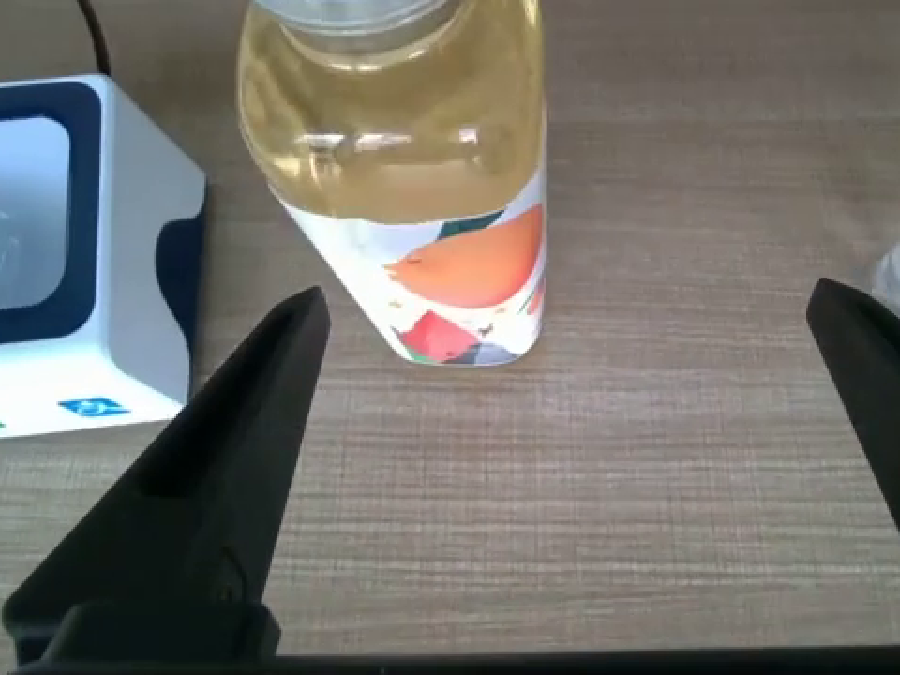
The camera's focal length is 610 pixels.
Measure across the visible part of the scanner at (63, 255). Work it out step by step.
True size ≈ 12.1 cm
Edges: (63, 77), (63, 432)
Size in pixels = 432 - 77 = 355 px
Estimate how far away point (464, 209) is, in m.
0.116
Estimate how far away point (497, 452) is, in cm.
21.4
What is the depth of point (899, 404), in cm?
9.1
